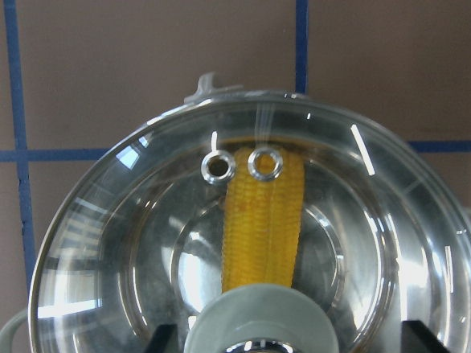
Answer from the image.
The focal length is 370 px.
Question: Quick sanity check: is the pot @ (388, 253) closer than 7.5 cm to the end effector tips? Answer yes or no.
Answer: No

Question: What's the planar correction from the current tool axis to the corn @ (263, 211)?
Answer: Left by 1.0 cm, up by 4.1 cm

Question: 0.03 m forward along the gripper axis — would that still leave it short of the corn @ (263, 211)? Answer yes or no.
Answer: Yes

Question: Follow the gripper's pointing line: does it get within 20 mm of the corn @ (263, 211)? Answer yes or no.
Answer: No

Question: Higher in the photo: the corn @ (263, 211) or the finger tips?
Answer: The corn @ (263, 211)

